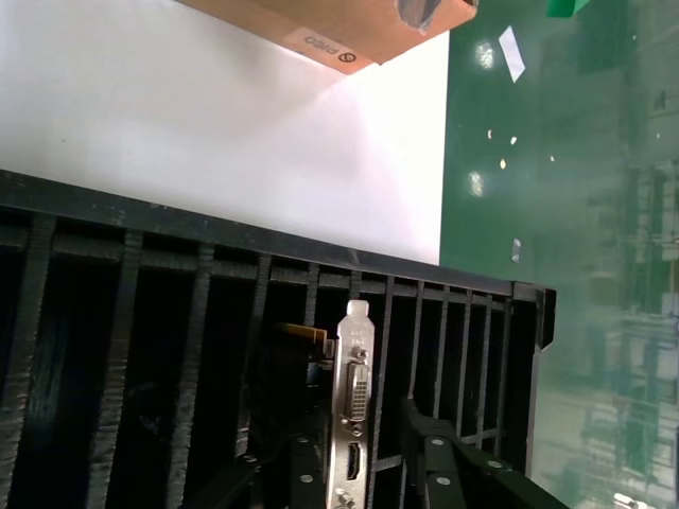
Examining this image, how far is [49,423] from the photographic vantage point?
28.0 cm

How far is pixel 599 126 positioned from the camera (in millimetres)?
3164

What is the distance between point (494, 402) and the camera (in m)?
0.442

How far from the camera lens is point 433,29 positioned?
0.371 m

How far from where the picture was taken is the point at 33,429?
0.894 ft

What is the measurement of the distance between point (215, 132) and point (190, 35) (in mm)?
84

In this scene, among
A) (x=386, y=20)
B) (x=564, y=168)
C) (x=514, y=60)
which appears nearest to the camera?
(x=386, y=20)

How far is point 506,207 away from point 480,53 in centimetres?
78.9

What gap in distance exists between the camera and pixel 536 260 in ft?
8.055

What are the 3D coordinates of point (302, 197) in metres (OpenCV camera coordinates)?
(-0.041, -0.062, 0.434)

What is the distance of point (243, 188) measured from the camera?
0.391m

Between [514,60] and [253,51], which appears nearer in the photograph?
[253,51]

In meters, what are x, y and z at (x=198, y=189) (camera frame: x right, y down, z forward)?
(-0.125, -0.059, 0.363)

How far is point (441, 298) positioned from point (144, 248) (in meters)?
0.257

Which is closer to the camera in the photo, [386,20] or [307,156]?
[386,20]

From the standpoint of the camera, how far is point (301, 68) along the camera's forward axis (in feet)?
1.429

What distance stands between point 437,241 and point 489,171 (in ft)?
5.574
